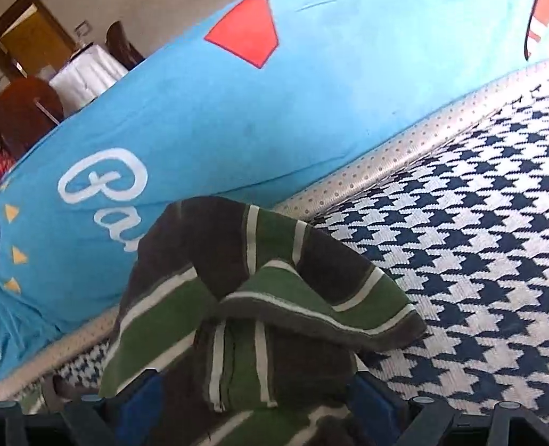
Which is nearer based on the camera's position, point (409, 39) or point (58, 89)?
point (409, 39)

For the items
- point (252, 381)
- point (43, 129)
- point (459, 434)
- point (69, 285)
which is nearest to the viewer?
point (459, 434)

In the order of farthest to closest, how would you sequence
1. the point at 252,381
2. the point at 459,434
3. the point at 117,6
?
the point at 117,6 > the point at 252,381 > the point at 459,434

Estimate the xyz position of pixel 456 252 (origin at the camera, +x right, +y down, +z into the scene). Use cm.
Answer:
(10.6, 1.4, 21.4)

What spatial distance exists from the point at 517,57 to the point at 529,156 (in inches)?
5.31

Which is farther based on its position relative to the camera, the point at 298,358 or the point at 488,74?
the point at 488,74

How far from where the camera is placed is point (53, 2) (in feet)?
10.448

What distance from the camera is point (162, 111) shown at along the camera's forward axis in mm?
318

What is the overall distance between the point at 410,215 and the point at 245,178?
0.141 metres

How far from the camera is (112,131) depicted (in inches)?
12.71

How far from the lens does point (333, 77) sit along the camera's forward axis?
310 millimetres

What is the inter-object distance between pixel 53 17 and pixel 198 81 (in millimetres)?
4231

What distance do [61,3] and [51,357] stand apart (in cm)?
422.2

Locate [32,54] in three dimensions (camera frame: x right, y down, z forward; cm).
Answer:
(-252.2, -192.9, 343.1)

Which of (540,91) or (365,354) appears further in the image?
(540,91)

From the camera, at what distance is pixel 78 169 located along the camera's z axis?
1.080ft

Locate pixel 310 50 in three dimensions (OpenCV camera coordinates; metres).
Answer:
(0.030, -0.143, 0.305)

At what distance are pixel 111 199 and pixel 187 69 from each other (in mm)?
131

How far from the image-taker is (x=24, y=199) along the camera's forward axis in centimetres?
33.8

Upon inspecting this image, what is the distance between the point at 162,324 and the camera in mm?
206

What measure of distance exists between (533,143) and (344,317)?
0.623 feet

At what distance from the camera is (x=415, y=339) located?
0.620 feet

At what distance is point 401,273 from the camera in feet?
0.736
